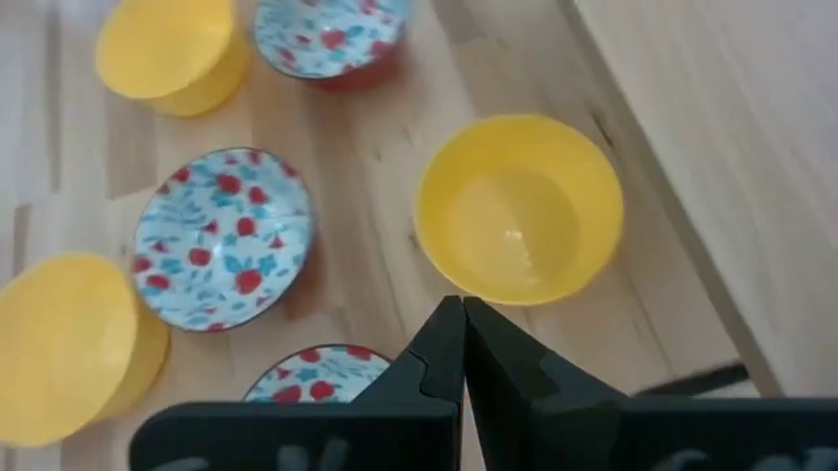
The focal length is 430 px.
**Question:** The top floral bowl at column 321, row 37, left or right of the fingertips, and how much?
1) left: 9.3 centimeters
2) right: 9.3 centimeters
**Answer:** 1

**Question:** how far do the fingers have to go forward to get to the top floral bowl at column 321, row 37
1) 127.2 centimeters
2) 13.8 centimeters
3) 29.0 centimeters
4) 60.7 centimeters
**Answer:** 3

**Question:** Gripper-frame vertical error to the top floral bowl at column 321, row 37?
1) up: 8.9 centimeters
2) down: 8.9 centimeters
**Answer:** 1

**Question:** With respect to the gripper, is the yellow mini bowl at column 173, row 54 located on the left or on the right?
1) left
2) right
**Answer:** 1

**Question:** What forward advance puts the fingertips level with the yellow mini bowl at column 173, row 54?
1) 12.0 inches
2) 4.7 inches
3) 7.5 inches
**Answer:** 1

